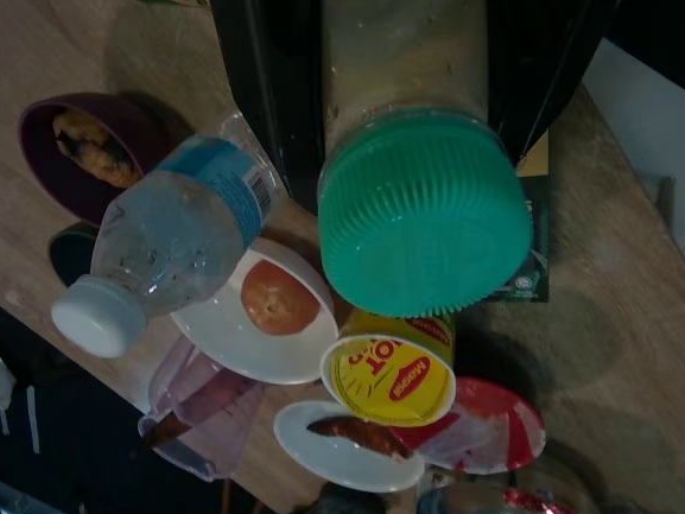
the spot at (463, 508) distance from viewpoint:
17.3 inches
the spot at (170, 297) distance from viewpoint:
8.5 inches
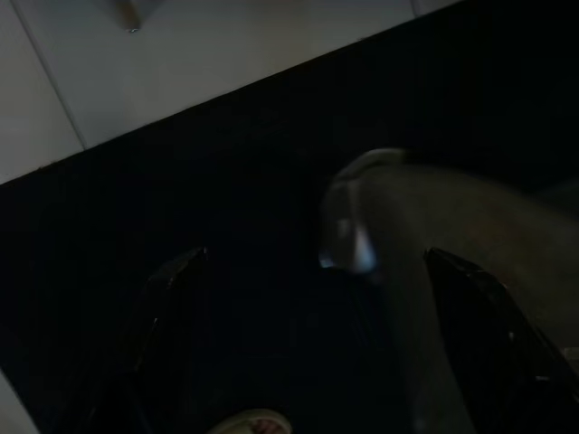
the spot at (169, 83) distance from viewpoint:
20.4 inches
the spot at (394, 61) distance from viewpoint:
21.4 inches
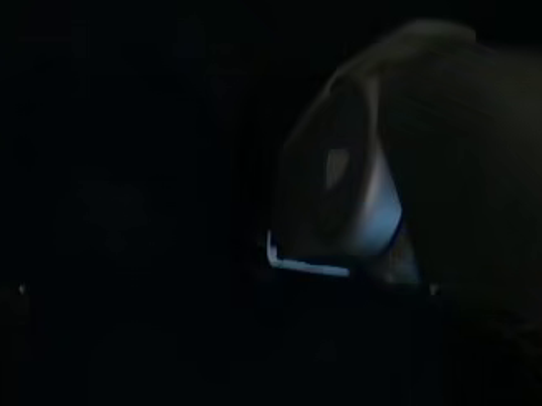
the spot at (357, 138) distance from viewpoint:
10.8 inches
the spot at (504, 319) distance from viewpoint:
3.7 inches
